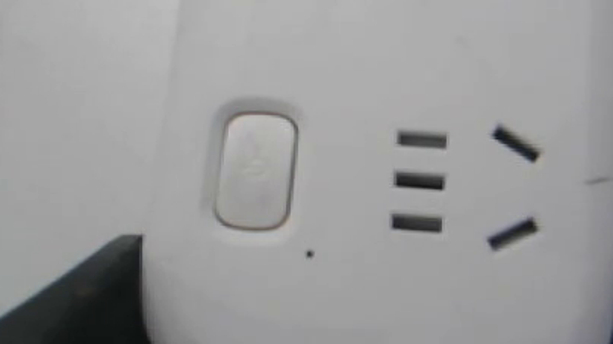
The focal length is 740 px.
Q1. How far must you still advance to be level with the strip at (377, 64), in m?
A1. 0.006 m or so.

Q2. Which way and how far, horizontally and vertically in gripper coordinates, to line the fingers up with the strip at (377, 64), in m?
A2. Go 0.001 m left and 0.041 m up.

